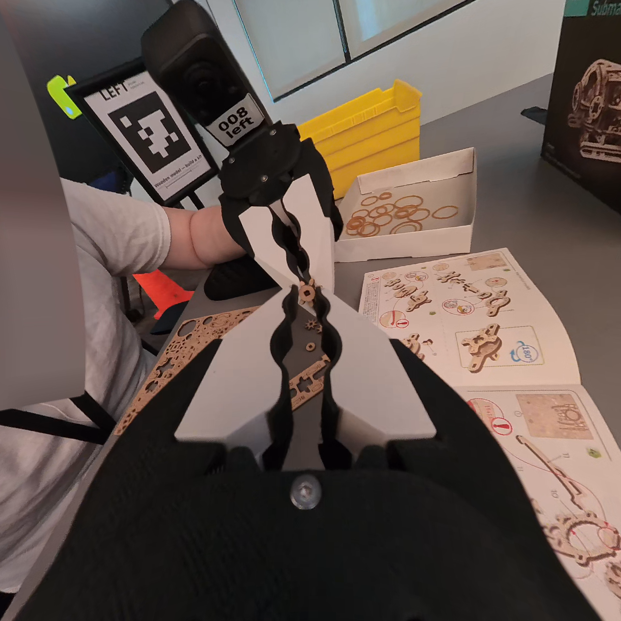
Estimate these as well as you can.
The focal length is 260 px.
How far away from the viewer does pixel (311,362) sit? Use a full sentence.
As far as I can tell, pixel (311,362) is 0.255 m from the camera.
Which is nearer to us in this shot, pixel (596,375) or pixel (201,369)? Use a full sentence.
Between pixel (596,375) and pixel (201,369), the one more in the foreground is pixel (201,369).
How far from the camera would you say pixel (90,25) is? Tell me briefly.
The distance from the camera to pixel (90,25) is 1.010 m.
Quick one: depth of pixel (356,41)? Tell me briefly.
The distance between the lens and pixel (356,41) is 2.057 m.
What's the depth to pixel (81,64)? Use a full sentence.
In this image, the depth of pixel (81,64) is roughly 1.095 m.
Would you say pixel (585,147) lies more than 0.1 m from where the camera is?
Yes
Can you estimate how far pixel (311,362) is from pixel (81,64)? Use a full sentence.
Taking depth into account, pixel (81,64) and pixel (311,362) are 1.676 m apart.
